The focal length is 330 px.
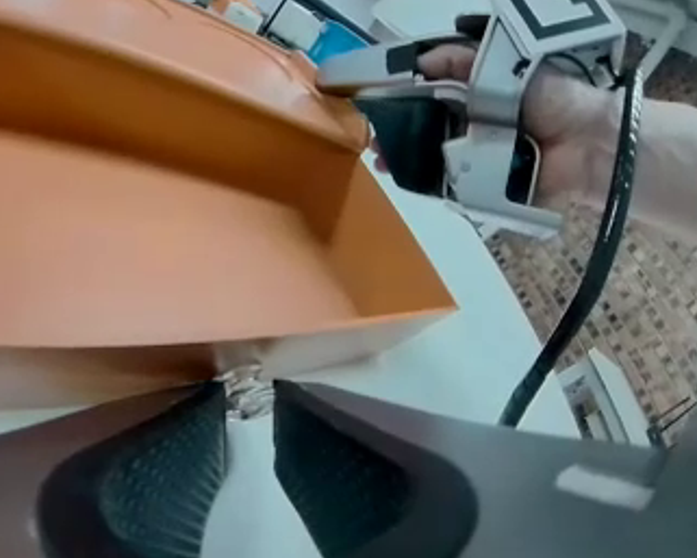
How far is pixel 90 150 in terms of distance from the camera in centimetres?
12.0

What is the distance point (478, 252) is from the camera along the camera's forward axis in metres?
0.578

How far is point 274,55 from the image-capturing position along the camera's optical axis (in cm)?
22.1

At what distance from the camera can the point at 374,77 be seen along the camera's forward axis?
18.3cm

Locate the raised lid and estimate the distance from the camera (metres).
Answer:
(142, 48), 0.101 metres

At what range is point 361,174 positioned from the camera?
210 millimetres

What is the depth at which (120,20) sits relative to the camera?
0.101 meters

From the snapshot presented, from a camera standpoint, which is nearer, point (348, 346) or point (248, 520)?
point (248, 520)

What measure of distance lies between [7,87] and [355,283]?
8.58 inches

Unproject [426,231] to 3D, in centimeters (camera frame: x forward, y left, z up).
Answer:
(44.7, -10.5, 6.1)

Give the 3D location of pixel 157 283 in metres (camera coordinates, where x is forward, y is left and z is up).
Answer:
(0.122, 0.079, -0.004)

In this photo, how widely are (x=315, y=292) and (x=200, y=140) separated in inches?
4.34

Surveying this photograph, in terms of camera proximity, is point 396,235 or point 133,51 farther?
point 396,235

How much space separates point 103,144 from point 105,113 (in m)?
0.018

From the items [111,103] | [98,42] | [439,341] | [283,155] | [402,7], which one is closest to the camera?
[98,42]

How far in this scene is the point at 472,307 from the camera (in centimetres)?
39.2

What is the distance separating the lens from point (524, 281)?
206.9cm

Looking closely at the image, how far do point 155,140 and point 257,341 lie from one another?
0.118 meters
